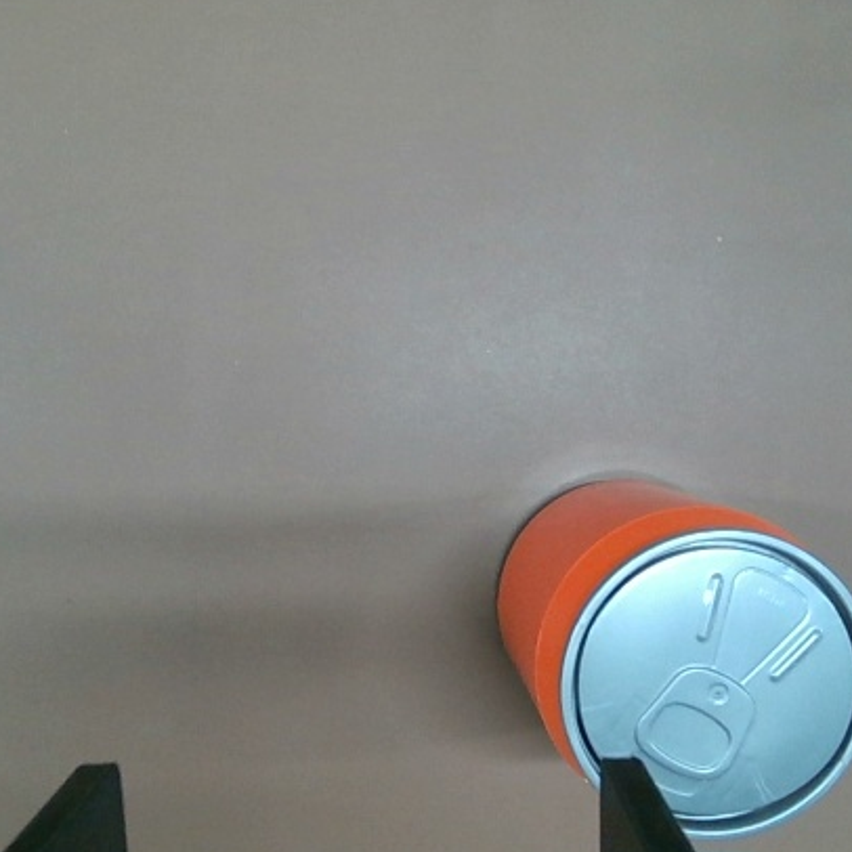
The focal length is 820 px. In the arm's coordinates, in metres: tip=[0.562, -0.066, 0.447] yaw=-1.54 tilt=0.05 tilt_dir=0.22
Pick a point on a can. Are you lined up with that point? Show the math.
Can: pixel (678, 641)
Spot straight below the gripper: (403, 518)
Error right in the image ≈ 0.146 m
Error up in the image ≈ -0.043 m
Image right, in the arm's axes = (cos(yaw), sin(yaw)) = (cos(-1.54), sin(-1.54)) = (0.031, -1.000)
Image up, in the arm's axes = (-sin(yaw), cos(yaw)) = (1.000, 0.031)
Move = error right × image right + error up × image up = 0.146 × (0.031, -1.000) + (-0.043) × (1.000, 0.031) = (-0.038, -0.147) m
Target = tip + move = (0.562, -0.066) + (-0.038, -0.147) = (0.524, -0.213) m
Length of the move = √((-0.038)² + (-0.147)²) = 0.152 m
Lined up (within 0.02 m)? 0.152 ≥ 0.02, so no
